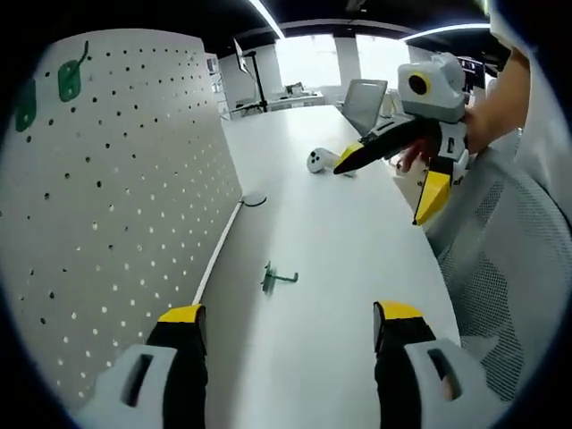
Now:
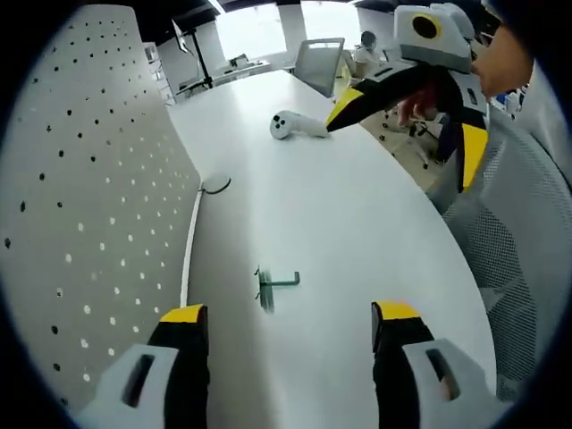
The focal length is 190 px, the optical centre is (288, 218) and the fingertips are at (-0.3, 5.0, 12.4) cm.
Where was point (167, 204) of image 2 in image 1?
[204, 202]
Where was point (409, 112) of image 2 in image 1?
[413, 159]
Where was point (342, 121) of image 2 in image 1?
[345, 168]
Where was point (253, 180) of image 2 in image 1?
[284, 201]
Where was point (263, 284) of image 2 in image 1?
[269, 275]
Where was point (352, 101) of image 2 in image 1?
[354, 152]
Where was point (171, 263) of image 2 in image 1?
[198, 257]
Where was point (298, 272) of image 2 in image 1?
[297, 273]
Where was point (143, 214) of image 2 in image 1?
[181, 207]
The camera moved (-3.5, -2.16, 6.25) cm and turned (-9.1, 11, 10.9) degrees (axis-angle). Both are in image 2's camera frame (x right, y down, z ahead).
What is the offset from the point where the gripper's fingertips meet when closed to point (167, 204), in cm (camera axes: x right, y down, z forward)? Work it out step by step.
Same point in image 1: (204, 202)
Lens distortion: too large to triangulate
Estimated depth ≈ 20.3 cm
Right of the camera ≈ -15.2 cm
Down from the camera ≈ -1.8 cm
From the fingertips = (right, down, depth) - fingertips = (-15.2, -1.8, 20.3) - (-0.3, 5.0, 12.4) = (-14.9, -6.8, 7.9) cm
Would the fingertips close on that exact spot? no
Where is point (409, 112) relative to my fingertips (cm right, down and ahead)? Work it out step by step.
Same point in image 1: (413, 159)
Lens distortion: too large to triangulate
Estimated depth ≈ 17.3 cm
Right of the camera ≈ 15.2 cm
Down from the camera ≈ -13.3 cm
From the fingertips = (right, down, depth) - fingertips = (15.2, -13.3, 17.3) - (-0.3, 5.0, 12.4) = (15.5, -18.3, 4.9) cm
Would the fingertips close on that exact spot? no
